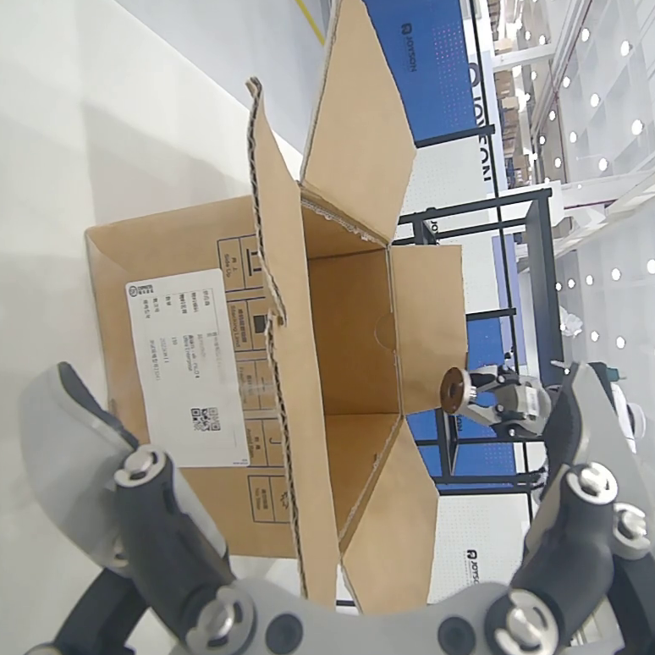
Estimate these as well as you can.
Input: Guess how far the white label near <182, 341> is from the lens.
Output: The distance between the lens and the white label near <182, 341> is 0.265 metres.
